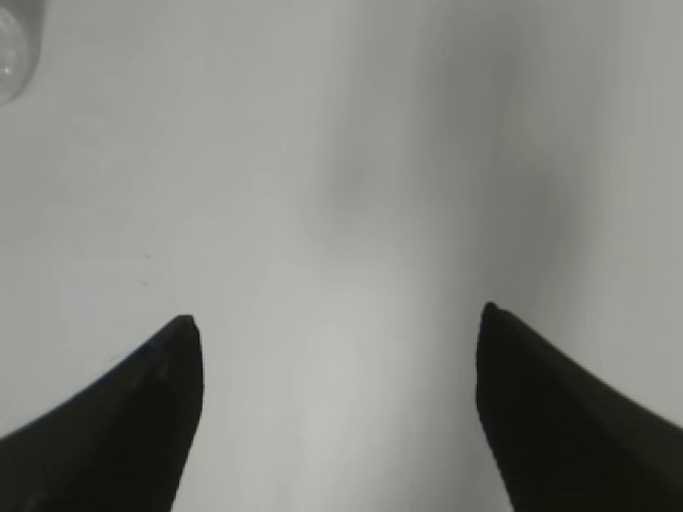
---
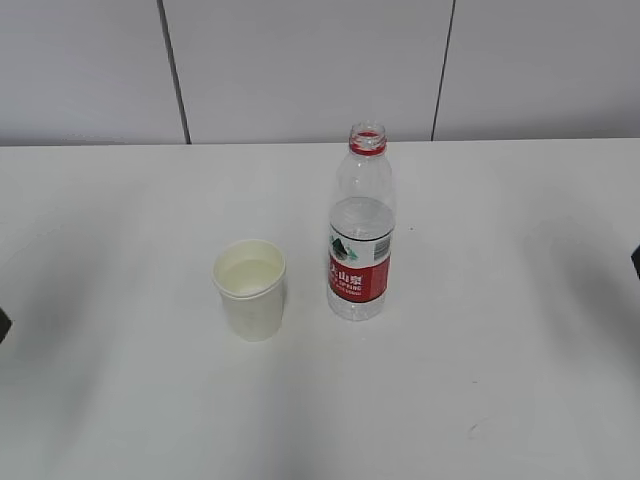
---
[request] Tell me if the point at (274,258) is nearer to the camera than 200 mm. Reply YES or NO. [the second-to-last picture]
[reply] NO
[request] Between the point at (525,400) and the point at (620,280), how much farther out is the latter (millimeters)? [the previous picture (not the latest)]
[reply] 180 mm
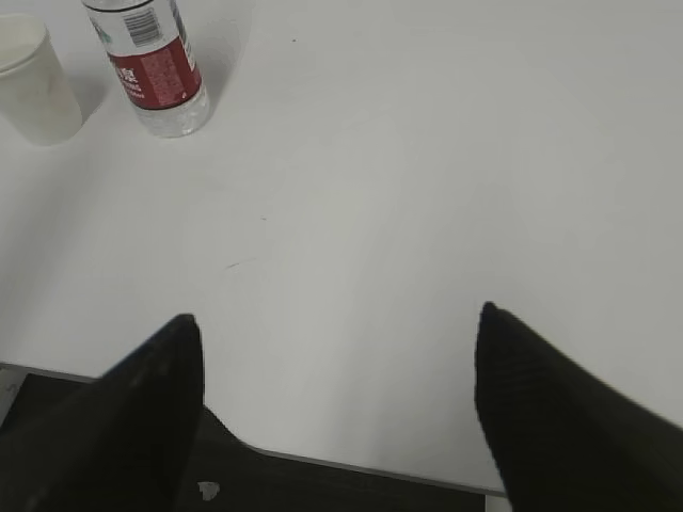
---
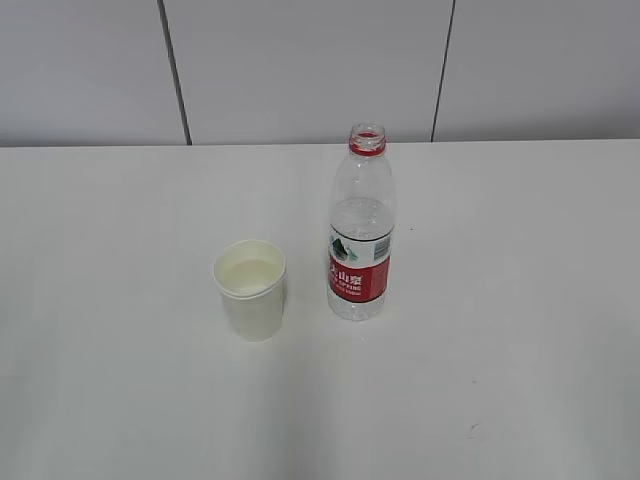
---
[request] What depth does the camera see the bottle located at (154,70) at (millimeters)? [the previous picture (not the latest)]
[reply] 401 mm
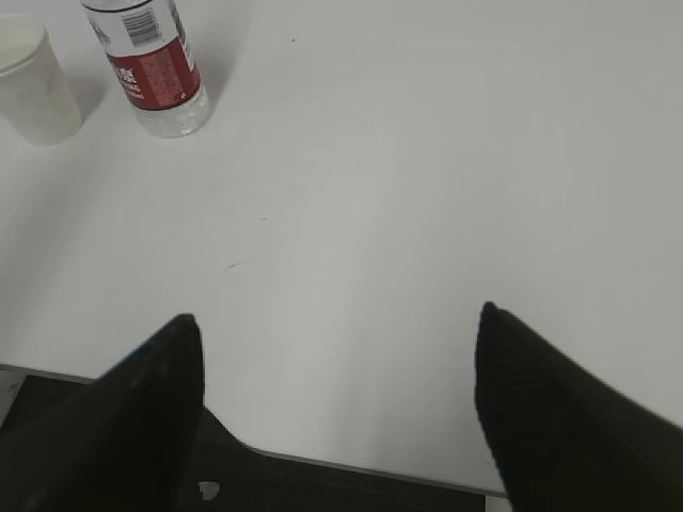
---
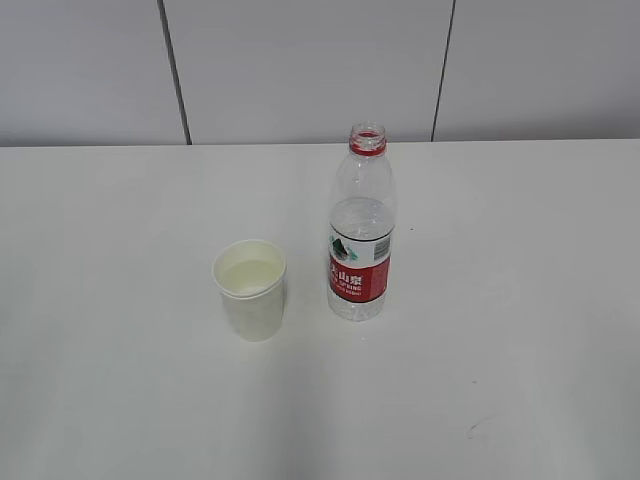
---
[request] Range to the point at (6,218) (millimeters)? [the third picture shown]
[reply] 420 mm
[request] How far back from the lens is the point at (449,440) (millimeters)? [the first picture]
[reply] 281 mm
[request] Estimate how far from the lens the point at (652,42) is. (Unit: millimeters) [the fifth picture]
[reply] 505 mm
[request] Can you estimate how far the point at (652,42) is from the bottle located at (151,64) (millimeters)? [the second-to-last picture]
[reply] 457 mm
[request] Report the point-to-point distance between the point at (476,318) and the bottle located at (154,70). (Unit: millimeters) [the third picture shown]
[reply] 300 mm
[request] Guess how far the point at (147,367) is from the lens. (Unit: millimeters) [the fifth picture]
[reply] 93 mm
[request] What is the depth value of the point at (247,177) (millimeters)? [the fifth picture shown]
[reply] 433 mm
